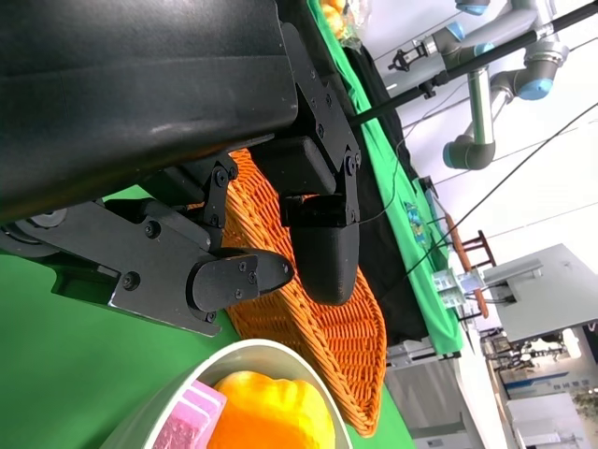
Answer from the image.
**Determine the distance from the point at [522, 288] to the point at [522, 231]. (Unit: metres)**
0.67

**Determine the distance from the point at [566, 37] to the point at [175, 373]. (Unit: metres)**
2.07

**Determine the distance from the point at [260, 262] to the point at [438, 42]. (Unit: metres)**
1.44

